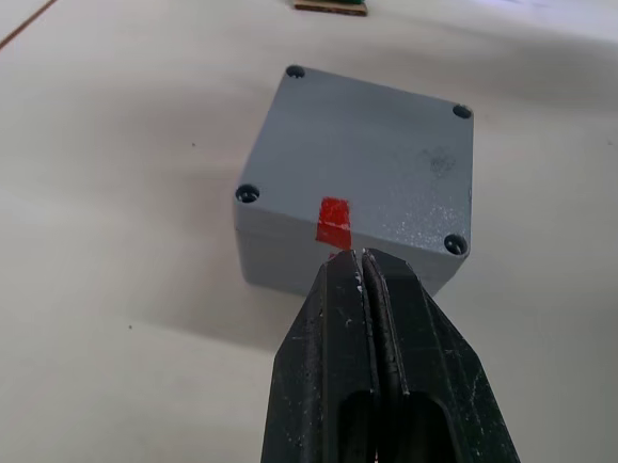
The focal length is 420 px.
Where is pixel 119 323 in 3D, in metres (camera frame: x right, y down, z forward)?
(-0.072, 0.035, 0.162)

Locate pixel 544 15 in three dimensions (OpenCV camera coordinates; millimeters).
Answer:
(187, -172, 325)

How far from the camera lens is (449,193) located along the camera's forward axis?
140 mm

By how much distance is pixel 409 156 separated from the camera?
148 mm

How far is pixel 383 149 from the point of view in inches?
5.84

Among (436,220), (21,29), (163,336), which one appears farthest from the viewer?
(21,29)

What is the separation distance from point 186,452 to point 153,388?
2.5cm

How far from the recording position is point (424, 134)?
0.154m

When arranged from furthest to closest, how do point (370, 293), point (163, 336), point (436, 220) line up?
1. point (163, 336)
2. point (436, 220)
3. point (370, 293)

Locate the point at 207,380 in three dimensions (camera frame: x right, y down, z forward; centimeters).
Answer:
(-3.7, 5.4, 15.3)

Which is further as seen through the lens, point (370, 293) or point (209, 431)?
point (209, 431)

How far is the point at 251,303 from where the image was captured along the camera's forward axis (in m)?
0.169

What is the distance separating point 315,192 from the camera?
0.135 meters

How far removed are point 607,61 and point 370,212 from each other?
0.287 m

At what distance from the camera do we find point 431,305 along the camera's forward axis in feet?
0.232

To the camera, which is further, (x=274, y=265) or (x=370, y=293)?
(x=274, y=265)

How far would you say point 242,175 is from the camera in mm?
135

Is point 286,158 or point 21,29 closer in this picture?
point 286,158

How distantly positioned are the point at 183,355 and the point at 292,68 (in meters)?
0.118

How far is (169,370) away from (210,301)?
0.030 m

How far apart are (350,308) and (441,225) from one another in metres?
0.072

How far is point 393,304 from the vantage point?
7.0 centimetres

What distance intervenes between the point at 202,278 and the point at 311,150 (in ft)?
0.232
